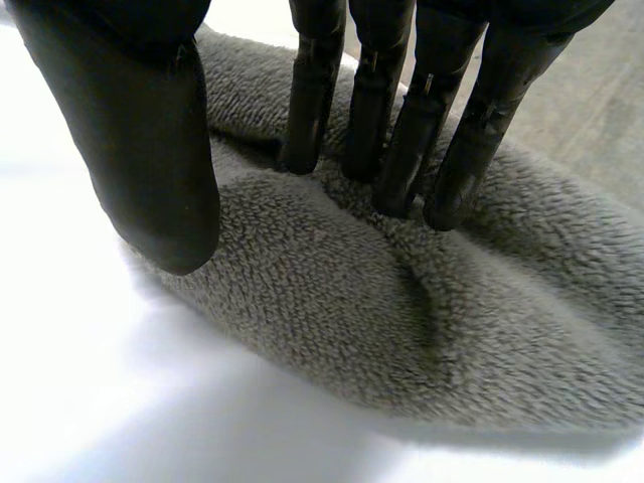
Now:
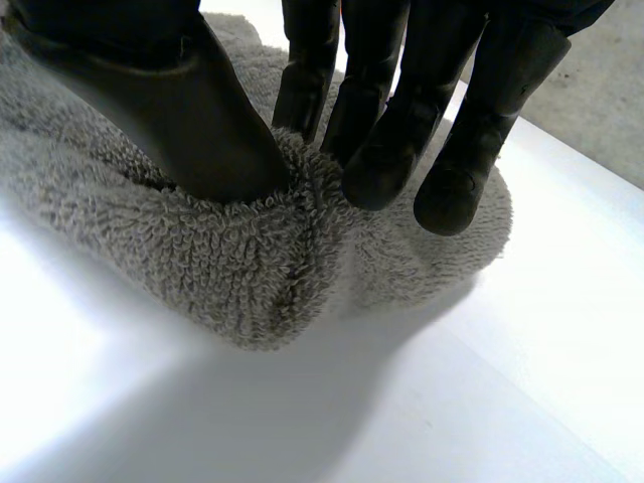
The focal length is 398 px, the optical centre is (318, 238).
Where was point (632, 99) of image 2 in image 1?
out of view
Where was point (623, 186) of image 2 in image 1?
out of view
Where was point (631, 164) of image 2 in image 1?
out of view
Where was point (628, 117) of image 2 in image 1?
out of view
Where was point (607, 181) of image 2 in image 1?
out of view
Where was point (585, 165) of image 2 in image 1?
out of view
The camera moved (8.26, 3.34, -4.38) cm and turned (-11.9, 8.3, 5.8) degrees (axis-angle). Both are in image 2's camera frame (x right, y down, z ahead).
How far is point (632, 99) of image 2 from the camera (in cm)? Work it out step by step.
In image 1: out of view, so can't triangulate
Depth by eye ≈ 54.0 cm
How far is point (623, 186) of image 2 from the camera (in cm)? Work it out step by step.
In image 1: out of view, so can't triangulate
Depth by eye ≈ 54.3 cm
